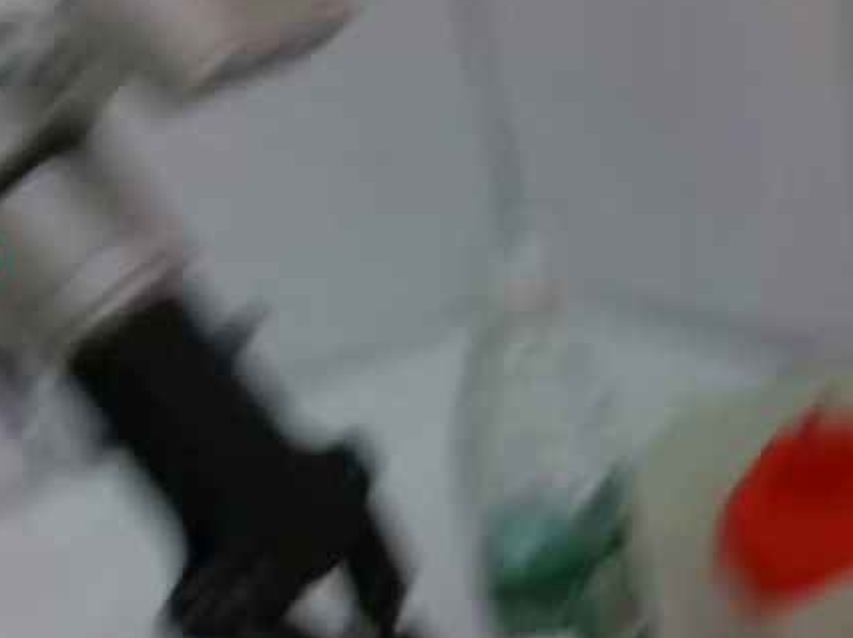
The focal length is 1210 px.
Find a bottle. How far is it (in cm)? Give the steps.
Position in the image: (540, 432)
Endpoints: (477, 528), (633, 502)
Span in pixels = sqrt((633 - 477)^2 + (528 - 502)^2) = 158 px
True span ≈ 5.6 cm
Distance from the camera = focal length * true span / span in pixels = 1210 * 5.6 / 158 = 42.9 cm
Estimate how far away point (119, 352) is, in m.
0.363
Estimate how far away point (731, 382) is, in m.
0.760
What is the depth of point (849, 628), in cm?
43.8
